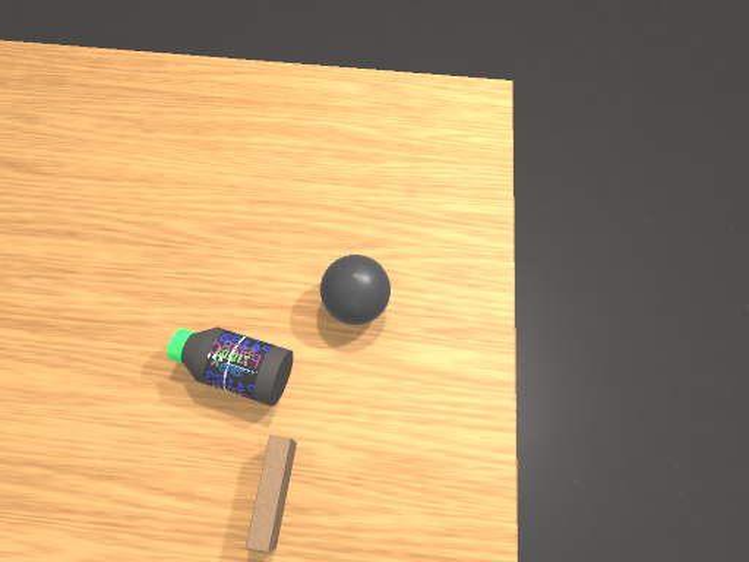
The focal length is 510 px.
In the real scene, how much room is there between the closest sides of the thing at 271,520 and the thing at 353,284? 111 mm
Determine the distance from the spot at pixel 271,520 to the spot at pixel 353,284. 199 mm
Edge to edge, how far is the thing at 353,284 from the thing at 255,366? 47 mm
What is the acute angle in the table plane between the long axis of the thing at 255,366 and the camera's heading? 73 deg
